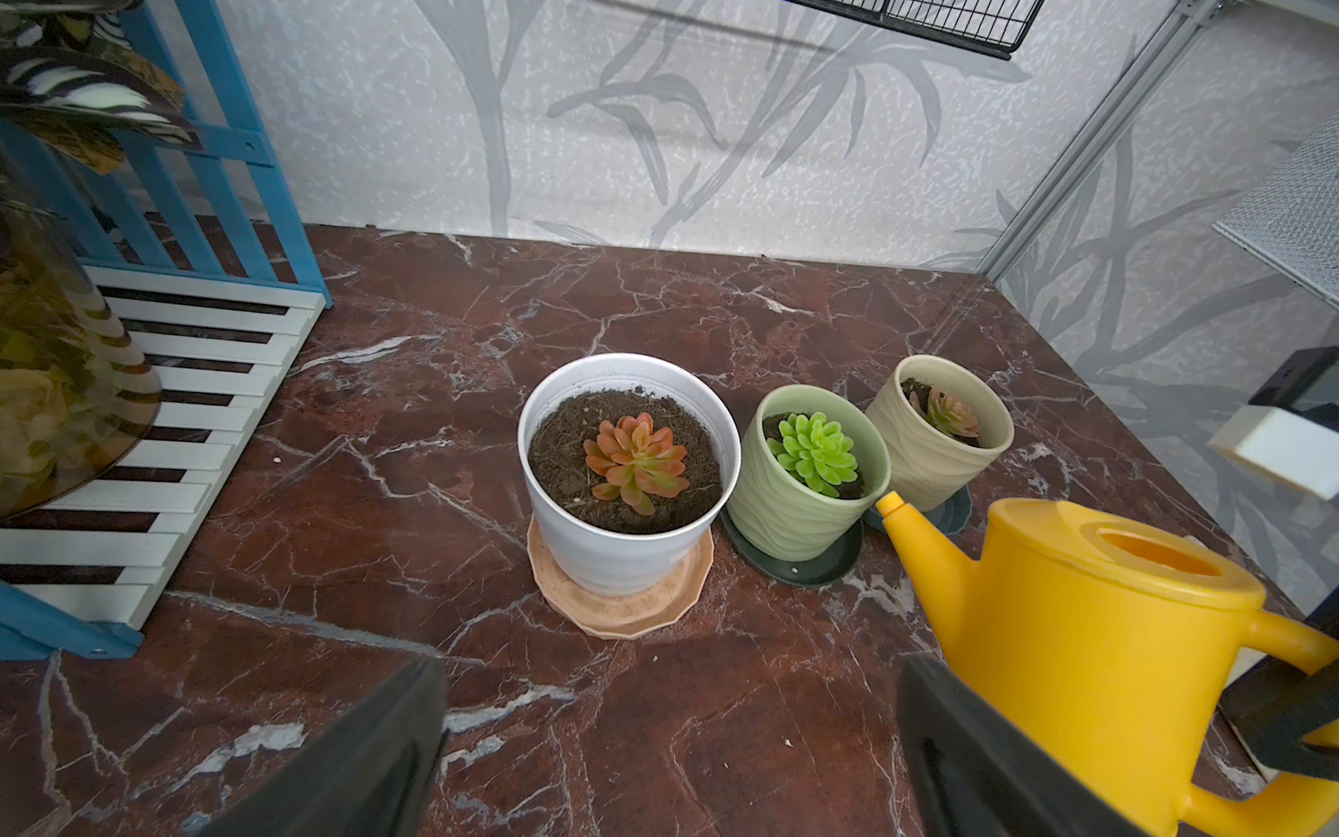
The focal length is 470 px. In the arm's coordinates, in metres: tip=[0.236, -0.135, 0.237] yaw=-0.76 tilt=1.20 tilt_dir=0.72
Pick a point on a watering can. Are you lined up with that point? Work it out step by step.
Watering can: pixel (1095, 626)
Where the gripper would land if lowered straight down: (576, 795)
Error right in the picture ≈ 0.198 m
Error up in the picture ≈ 0.043 m
Picture right, in the arm's axes = (cos(yaw), sin(yaw)) = (cos(-0.76), sin(-0.76)) = (0.725, -0.689)
Picture up, in the arm's axes = (-sin(yaw), cos(yaw)) = (0.689, 0.725)
Move = error right × picture right + error up × picture up = 0.198 × (0.725, -0.689) + 0.043 × (0.689, 0.725) = (0.173, -0.105) m
Goal = tip + move = (0.236, -0.135) + (0.173, -0.105) = (0.409, -0.240) m
Length of the move = √(0.173² + (-0.105)²) = 0.202 m
Lined up (within 0.02 m)? 0.202 ≥ 0.02, so no
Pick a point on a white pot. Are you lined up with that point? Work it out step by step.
White pot: pixel (611, 562)
Where the gripper would land if lowered straight down: (576, 795)
Error right in the picture ≈ 0.001 m
Error up in the picture ≈ 0.088 m
Picture right, in the arm's axes = (cos(yaw), sin(yaw)) = (cos(-0.76), sin(-0.76)) = (0.725, -0.689)
Picture up, in the arm's axes = (-sin(yaw), cos(yaw)) = (0.689, 0.725)
Move = error right × picture right + error up × picture up = 0.001 × (0.725, -0.689) + 0.088 × (0.689, 0.725) = (0.061, 0.063) m
Goal = tip + move = (0.236, -0.135) + (0.061, 0.063) = (0.297, -0.072) m
Length of the move = √(0.061² + 0.063²) = 0.088 m
Lined up (within 0.02 m)? 0.088 ≥ 0.02, so no
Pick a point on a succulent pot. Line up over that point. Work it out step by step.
Succulent pot: pixel (792, 521)
Where the gripper would land if lowered straight down: (576, 795)
Error right in the picture ≈ 0.129 m
Error up in the picture ≈ 0.143 m
Picture right, in the arm's axes = (cos(yaw), sin(yaw)) = (cos(-0.76), sin(-0.76)) = (0.725, -0.689)
Picture up, in the arm's axes = (-sin(yaw), cos(yaw)) = (0.689, 0.725)
Move = error right × picture right + error up × picture up = 0.129 × (0.725, -0.689) + 0.143 × (0.689, 0.725) = (0.192, 0.015) m
Goal = tip + move = (0.236, -0.135) + (0.192, 0.015) = (0.428, -0.120) m
Length of the move = √(0.192² + 0.015²) = 0.193 m
Lined up already (within 0.02 m)? 0.193 ≥ 0.02, so no
